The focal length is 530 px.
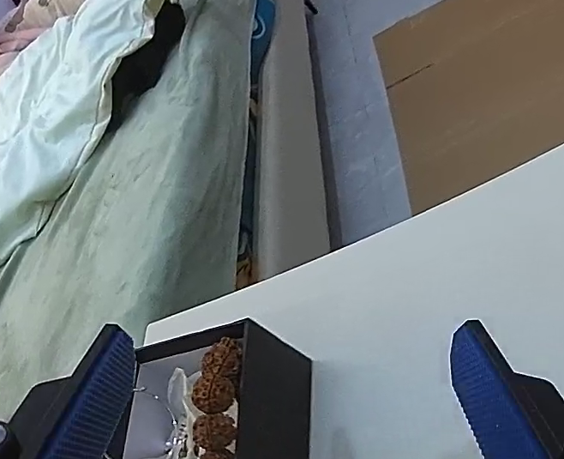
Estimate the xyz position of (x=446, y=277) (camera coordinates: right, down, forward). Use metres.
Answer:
(0.090, 0.027, 0.280)

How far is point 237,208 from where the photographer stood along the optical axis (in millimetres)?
652

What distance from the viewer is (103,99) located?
0.74m

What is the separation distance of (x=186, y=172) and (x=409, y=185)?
51.3cm

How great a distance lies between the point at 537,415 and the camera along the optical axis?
80mm

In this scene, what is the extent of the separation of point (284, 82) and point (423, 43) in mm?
410

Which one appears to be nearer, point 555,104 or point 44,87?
point 555,104

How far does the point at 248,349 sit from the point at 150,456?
11.5 centimetres

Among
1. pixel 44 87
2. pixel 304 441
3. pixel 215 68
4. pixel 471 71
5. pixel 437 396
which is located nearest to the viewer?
pixel 437 396

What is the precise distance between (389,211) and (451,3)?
624 millimetres

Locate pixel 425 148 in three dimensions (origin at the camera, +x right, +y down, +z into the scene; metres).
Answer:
(0.280, -0.155, 0.995)

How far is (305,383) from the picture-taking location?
0.955 feet

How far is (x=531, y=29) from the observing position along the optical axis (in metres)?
0.97

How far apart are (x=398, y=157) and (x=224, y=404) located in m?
0.87

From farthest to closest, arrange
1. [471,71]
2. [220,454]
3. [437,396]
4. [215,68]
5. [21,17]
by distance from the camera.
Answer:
[21,17] > [471,71] > [215,68] > [437,396] > [220,454]

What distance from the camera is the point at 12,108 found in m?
1.15

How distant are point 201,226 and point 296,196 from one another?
0.28 meters

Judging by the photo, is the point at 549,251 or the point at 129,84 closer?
the point at 549,251

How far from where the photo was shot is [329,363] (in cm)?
29.8

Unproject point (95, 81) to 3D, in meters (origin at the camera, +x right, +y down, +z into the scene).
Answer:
(-0.286, -0.223, 0.749)

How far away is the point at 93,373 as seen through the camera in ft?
0.31

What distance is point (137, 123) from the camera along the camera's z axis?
2.395 feet

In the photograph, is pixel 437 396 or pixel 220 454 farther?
pixel 437 396
